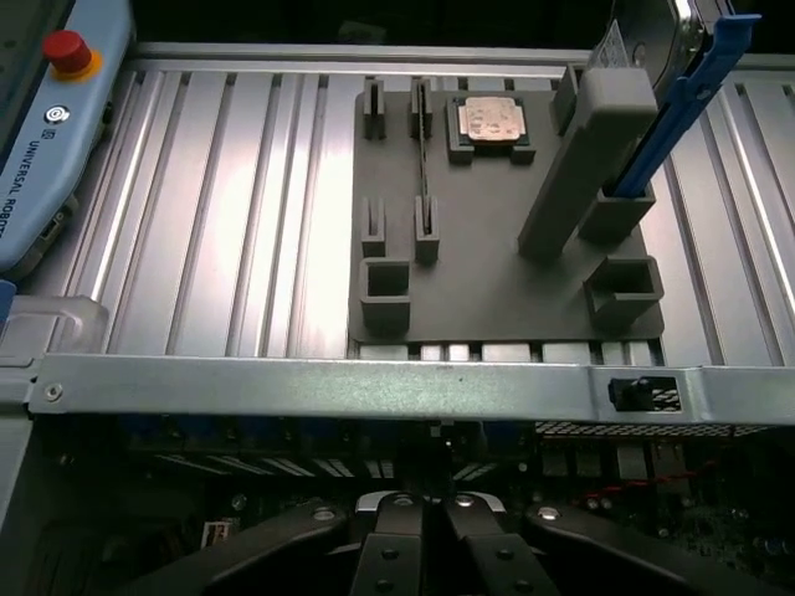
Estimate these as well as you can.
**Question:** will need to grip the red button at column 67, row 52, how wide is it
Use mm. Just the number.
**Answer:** 30

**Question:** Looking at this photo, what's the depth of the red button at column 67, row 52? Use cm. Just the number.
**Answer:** 37.6

